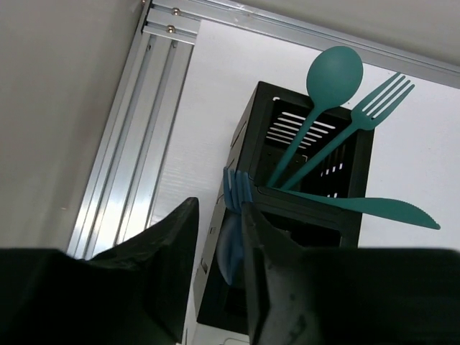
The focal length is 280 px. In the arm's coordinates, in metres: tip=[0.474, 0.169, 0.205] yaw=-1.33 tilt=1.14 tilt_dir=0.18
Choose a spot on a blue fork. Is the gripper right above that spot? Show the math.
Blue fork: at (235, 188)
Where the gripper would land: (201, 230)
Offset right in the picture: about 0.012 m
Offset up in the picture: about 0.015 m
Picture right, in the arm's axes = (cos(yaw), sin(yaw)) = (cos(-1.33), sin(-1.33)) = (0.238, -0.971)
Picture up, in the arm's axes = (-sin(yaw), cos(yaw)) = (0.971, 0.238)
Move = offset right * picture right + offset up * picture up = 0.012 * (0.238, -0.971) + 0.015 * (0.971, 0.238) = (0.017, -0.008) m
Goal = tip + move = (0.474, 0.169) + (0.017, -0.008) = (0.491, 0.161) m
Distance to move = sqrt(0.017^2 + (-0.008)^2) = 0.019 m
Lined up (within 0.02 m)? 0.019 < 0.02, so yes
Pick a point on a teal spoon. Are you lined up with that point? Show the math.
Teal spoon: at (334, 72)
Where the gripper would land: (201, 230)
Offset right in the picture: about 0.084 m
Offset up in the picture: about 0.104 m
Picture right, in the arm's axes = (cos(yaw), sin(yaw)) = (cos(-1.33), sin(-1.33)) = (0.238, -0.971)
Picture up, in the arm's axes = (-sin(yaw), cos(yaw)) = (0.971, 0.238)
Move = offset right * picture right + offset up * picture up = 0.084 * (0.238, -0.971) + 0.104 * (0.971, 0.238) = (0.121, -0.057) m
Goal = tip + move = (0.474, 0.169) + (0.121, -0.057) = (0.595, 0.112) m
Distance to move = sqrt(0.121^2 + (-0.057)^2) = 0.134 m
Lined up (within 0.02 m)? 0.134 >= 0.02, so no
